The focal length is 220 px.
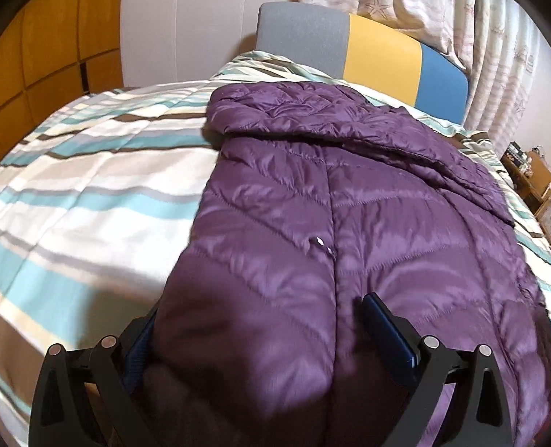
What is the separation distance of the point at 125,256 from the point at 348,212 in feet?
0.469

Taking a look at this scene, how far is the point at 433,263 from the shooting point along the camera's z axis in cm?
11.6

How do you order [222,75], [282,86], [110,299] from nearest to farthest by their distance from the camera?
[110,299], [282,86], [222,75]

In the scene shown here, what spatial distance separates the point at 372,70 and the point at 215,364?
1096 millimetres

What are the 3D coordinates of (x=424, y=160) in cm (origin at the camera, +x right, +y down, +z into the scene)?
(16.5, -7.2, 20.1)

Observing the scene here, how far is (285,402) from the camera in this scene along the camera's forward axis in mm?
65

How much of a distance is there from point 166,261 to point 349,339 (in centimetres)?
10.6

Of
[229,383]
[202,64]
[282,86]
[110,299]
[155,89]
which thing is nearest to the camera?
[229,383]

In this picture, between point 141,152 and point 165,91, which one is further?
point 165,91

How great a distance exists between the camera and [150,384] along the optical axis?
0.064 metres

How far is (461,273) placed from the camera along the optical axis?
0.363ft

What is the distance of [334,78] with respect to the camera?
2.582ft

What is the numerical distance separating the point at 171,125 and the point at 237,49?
3.685ft

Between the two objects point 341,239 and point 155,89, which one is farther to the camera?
point 155,89

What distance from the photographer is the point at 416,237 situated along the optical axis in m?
0.129

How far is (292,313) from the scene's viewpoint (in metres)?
0.090

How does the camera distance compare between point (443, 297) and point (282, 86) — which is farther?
point (282, 86)

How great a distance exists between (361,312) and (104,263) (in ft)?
0.495

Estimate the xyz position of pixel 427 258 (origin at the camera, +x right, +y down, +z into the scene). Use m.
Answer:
(0.098, 0.021, 0.119)

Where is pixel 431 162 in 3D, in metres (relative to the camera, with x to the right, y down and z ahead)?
(0.175, -0.071, 0.201)

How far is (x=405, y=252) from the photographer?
0.395ft

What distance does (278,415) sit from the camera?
0.061m

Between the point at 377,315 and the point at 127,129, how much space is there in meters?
0.341
